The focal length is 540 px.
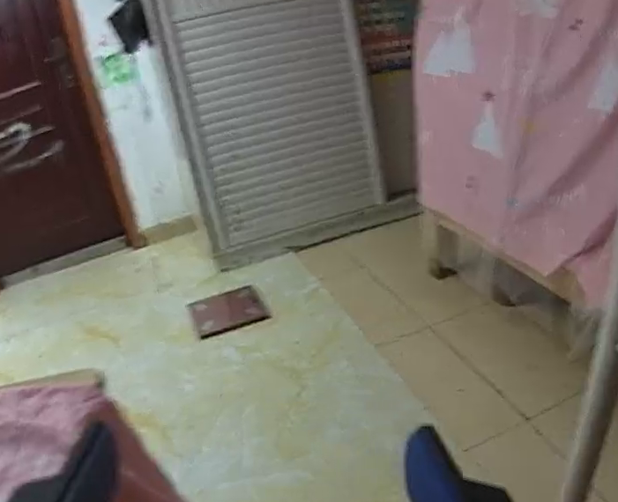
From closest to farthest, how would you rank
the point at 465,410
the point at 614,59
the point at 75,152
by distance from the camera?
the point at 614,59, the point at 465,410, the point at 75,152

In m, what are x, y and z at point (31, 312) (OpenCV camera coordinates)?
(-1.263, 0.261, 2.239)

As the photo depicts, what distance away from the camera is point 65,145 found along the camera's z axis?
2477mm

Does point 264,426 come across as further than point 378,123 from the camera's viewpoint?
No

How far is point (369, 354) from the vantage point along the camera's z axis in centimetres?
156.7

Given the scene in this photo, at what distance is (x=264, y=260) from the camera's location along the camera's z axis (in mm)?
2280

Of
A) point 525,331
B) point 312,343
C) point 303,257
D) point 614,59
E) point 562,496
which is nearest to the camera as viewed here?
point 562,496

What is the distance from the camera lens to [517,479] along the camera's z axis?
105.0 centimetres

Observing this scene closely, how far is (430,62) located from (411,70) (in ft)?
2.354

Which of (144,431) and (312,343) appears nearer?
(144,431)

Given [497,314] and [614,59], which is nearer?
[614,59]

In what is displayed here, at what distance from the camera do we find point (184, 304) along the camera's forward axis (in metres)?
2.047

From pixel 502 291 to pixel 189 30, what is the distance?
1.433 metres

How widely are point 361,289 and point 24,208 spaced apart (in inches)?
69.20

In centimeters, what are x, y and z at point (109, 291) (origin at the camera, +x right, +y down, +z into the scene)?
(-87.5, 16.7, 227.7)

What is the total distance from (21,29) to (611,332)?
8.876 ft

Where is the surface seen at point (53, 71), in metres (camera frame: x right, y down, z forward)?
(-1.220, -0.908, 2.347)

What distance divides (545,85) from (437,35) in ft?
1.524

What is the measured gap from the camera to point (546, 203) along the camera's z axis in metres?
1.275

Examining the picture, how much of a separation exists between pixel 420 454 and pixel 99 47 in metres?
2.638

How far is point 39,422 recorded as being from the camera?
0.287m

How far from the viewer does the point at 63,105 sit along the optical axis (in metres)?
2.417

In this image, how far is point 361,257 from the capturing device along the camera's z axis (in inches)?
84.93
